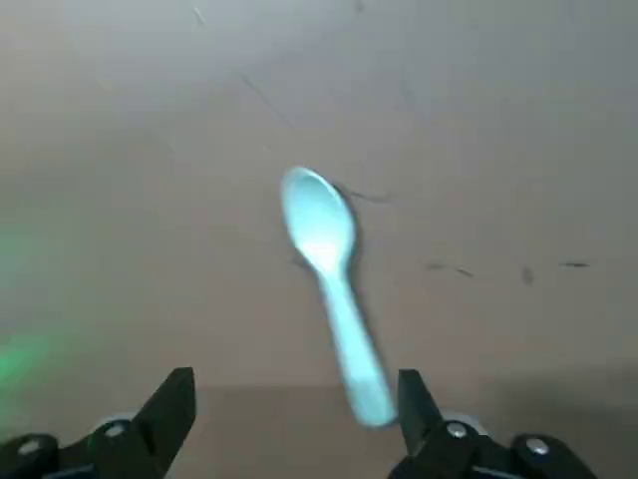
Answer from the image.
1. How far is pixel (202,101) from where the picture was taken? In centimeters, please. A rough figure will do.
21 centimeters
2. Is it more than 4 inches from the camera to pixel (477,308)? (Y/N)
Y
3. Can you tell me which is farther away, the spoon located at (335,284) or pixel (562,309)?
The spoon located at (335,284)
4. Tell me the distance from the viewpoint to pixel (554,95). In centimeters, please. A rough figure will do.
15 centimeters
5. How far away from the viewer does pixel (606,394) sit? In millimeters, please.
181 millimeters
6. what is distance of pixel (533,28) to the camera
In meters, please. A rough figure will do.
0.15 meters
